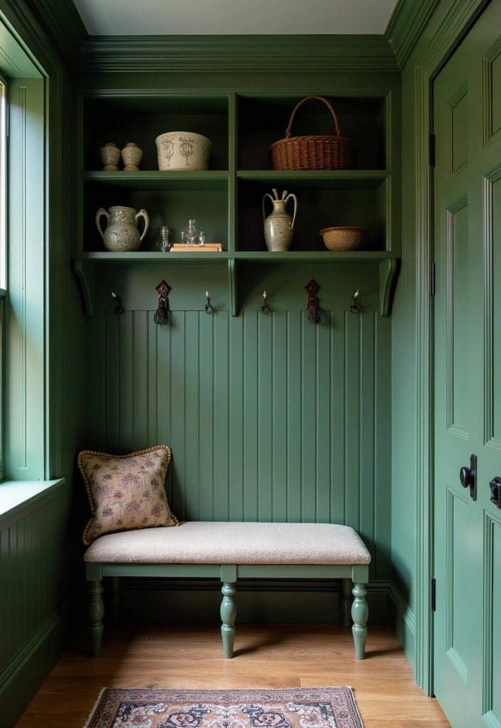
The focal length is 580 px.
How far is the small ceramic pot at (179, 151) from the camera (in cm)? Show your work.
Edge pixels: (156, 150), (210, 150)
Actual span ≈ 24.3 cm
Span in pixels = 210 − 156 = 54 px
Distance = focal length × actual span / span in pixels = 580 × 24.3 / 54 = 261.0 cm
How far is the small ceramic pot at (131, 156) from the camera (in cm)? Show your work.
Edge pixels: (131, 142), (131, 171)
Actual span ≈ 13.3 cm
Span in pixels = 171 − 142 = 29 px
Distance = focal length × actual span / span in pixels = 580 × 13.3 / 29 = 266.0 cm
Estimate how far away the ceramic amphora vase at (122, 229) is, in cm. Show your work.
Edge pixels: (96, 225), (149, 225)
Actual span ≈ 24.6 cm
Span in pixels = 149 − 96 = 53 px
Distance = focal length × actual span / span in pixels = 580 × 24.6 / 53 = 269.2 cm
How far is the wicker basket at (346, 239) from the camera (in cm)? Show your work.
Edge pixels: (319, 233), (367, 233)
Actual span ≈ 21.5 cm
Span in pixels = 367 − 319 = 48 px
Distance = focal length × actual span / span in pixels = 580 × 21.5 / 48 = 259.8 cm
